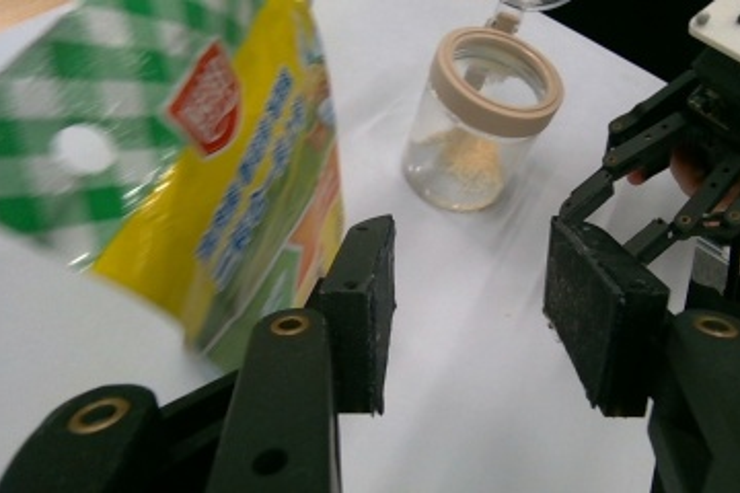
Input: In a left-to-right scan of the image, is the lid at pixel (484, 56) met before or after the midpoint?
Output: after
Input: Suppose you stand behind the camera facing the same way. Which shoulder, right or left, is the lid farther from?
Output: left
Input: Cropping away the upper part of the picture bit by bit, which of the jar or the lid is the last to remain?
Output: the jar
